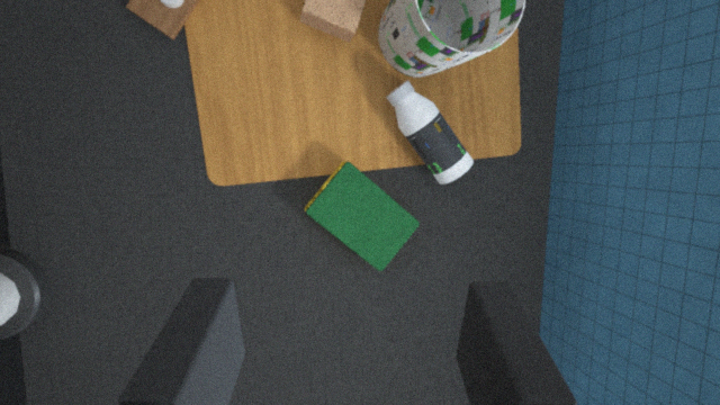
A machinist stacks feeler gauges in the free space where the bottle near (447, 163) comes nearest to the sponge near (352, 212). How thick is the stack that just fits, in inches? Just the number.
2.0
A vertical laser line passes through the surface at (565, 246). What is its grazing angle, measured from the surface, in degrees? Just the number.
0
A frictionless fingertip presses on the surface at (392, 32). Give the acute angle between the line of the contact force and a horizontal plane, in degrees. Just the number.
3
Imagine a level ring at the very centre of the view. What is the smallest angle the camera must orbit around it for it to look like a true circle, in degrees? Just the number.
14
